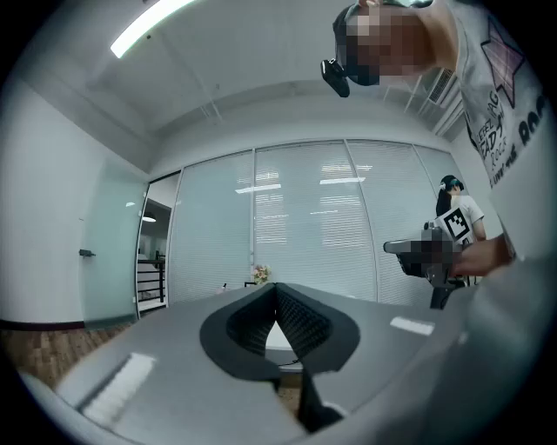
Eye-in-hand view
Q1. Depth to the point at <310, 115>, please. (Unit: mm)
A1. 1550 millimeters

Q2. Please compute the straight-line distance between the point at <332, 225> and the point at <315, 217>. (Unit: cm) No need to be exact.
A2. 17 centimeters

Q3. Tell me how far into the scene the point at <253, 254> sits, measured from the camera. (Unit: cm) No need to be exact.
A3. 117 centimeters

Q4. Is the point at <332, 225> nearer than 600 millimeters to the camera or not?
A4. no

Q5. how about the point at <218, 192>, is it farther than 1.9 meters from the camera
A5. no

